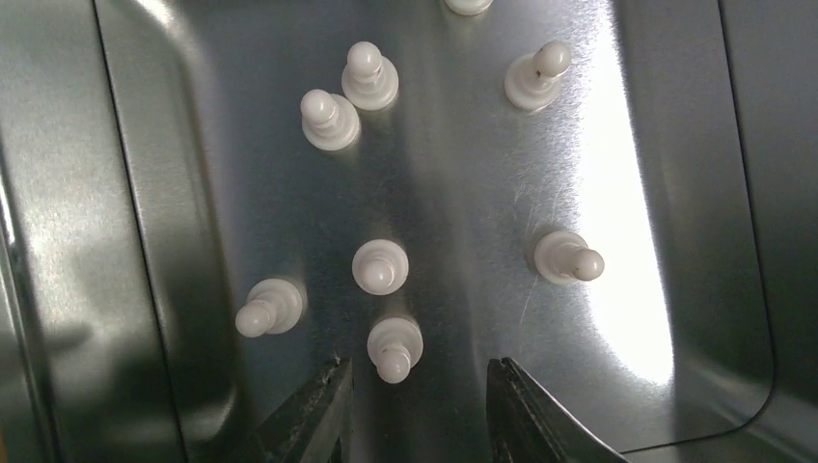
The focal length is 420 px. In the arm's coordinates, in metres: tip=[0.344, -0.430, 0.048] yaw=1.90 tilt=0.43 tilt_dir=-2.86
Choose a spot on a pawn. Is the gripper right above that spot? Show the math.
Pawn: pixel (370, 72)
Going straight down, the gripper lands at: (417, 352)
Error right in the image ≈ -0.011 m
Error up in the image ≈ 0.074 m
Image right, in the arm's axes = (cos(yaw), sin(yaw)) = (cos(1.90), sin(1.90)) = (-0.323, 0.946)
Image up, in the arm's axes = (-sin(yaw), cos(yaw)) = (-0.946, -0.323)
Move = error right * image right + error up * image up = -0.011 * (-0.323, 0.946) + 0.074 * (-0.946, -0.323) = (-0.066, -0.034) m
Goal = tip + move = (0.344, -0.430) + (-0.066, -0.034) = (0.278, -0.464) m
Distance to move = sqrt((-0.066)^2 + (-0.034)^2) = 0.074 m
Lined up (within 0.02 m)? 0.074 >= 0.02, so no
